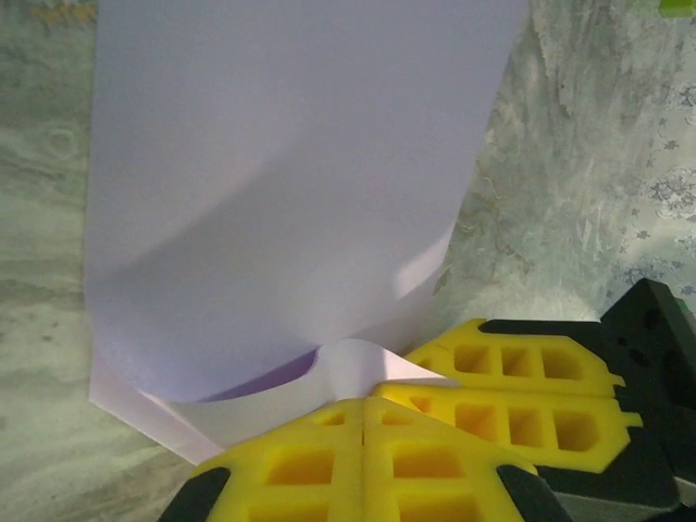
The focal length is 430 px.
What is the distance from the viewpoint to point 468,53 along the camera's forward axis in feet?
0.40

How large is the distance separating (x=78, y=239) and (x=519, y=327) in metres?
0.12

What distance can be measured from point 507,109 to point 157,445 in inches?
5.79

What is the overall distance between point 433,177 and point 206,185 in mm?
74

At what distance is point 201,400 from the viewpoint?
0.08 m

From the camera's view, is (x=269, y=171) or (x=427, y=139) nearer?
(x=269, y=171)

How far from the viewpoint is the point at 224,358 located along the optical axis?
8.3 cm

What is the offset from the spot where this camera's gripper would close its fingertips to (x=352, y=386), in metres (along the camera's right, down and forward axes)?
(-0.001, -0.002, 0.021)

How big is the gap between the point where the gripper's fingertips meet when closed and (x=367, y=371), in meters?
0.02

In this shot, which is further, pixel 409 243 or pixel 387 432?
pixel 409 243

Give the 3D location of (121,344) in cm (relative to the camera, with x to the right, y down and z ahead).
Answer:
(-3.6, 1.3, 6.6)

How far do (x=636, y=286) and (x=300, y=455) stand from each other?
12.7cm

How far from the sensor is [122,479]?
0.07 m

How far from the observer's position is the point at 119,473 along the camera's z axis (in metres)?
0.07

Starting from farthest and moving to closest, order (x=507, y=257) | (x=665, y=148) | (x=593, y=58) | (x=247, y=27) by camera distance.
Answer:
1. (x=665, y=148)
2. (x=593, y=58)
3. (x=507, y=257)
4. (x=247, y=27)

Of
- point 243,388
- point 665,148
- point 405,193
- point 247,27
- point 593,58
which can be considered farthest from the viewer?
point 665,148

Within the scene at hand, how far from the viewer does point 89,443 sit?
66mm

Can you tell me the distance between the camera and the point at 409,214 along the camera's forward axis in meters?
0.12

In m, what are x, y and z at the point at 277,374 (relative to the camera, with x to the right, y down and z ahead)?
(-0.017, 0.026, 0.097)

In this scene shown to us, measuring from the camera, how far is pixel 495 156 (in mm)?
155

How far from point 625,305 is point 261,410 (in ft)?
0.41

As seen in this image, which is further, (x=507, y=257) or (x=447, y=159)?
(x=507, y=257)

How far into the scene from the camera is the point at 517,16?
138 millimetres

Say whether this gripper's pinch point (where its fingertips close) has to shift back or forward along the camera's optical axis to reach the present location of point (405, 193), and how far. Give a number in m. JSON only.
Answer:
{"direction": "forward", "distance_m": 0.024}

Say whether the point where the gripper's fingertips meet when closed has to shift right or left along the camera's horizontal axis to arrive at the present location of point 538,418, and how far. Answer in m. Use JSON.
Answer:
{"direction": "right", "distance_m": 0.045}

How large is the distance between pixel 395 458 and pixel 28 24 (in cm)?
7.7

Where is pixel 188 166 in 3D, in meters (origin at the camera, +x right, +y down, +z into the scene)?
(-0.026, -0.015, 0.067)
